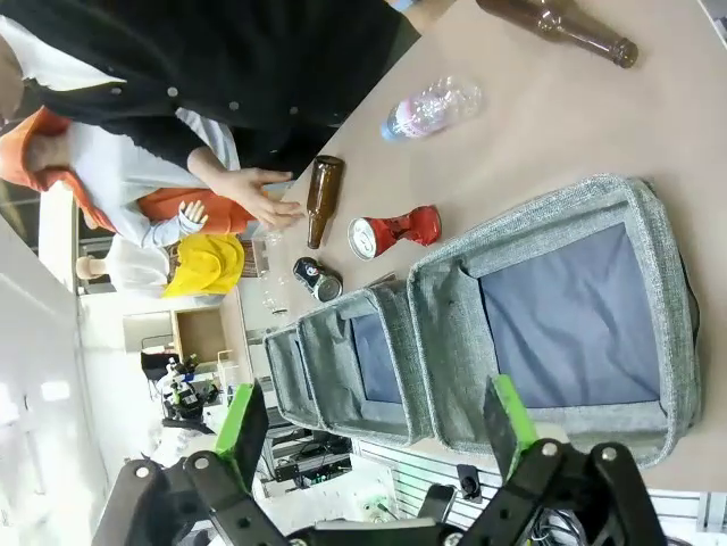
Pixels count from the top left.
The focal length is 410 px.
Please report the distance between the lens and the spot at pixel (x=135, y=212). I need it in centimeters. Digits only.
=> 116.9
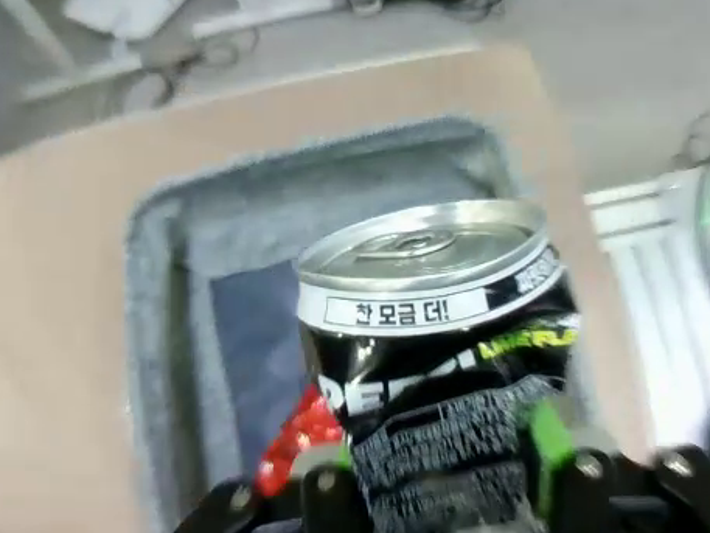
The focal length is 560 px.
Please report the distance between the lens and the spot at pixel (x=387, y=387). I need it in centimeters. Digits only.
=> 10.5
